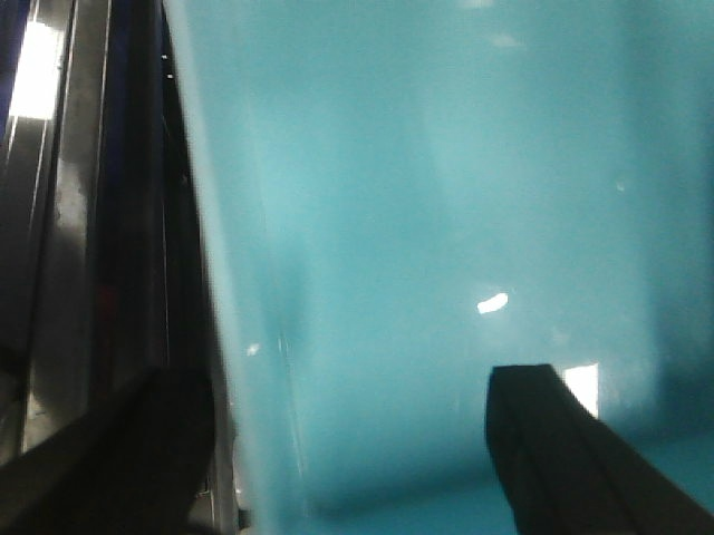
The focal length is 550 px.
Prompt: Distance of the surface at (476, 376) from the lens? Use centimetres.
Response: 22.3 centimetres

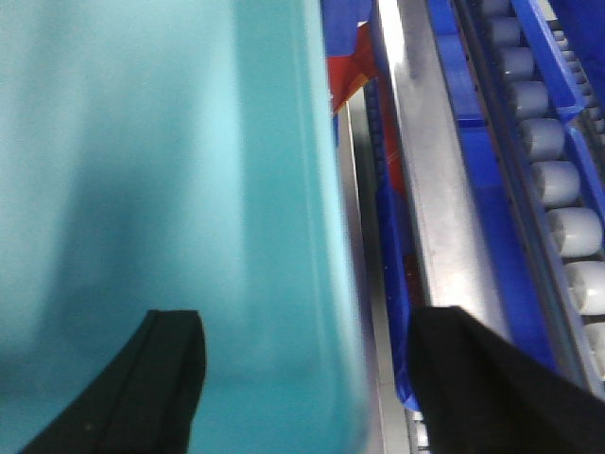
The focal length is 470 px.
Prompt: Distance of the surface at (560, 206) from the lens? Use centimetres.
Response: 30.5 centimetres

